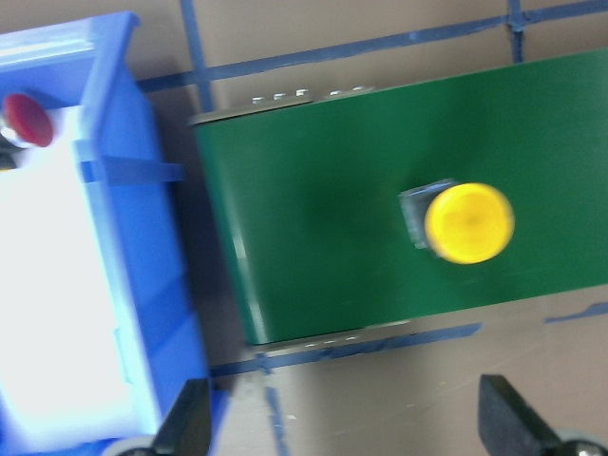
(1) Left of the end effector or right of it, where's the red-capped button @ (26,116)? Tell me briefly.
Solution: left
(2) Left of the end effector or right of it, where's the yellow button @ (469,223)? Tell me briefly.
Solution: right
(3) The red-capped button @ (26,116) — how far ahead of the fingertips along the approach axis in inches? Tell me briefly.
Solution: 5.7 inches along the approach axis.
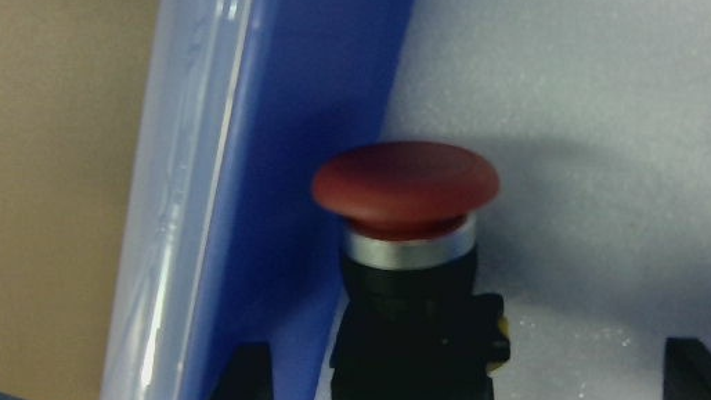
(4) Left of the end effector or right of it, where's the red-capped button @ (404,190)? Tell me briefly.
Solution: left
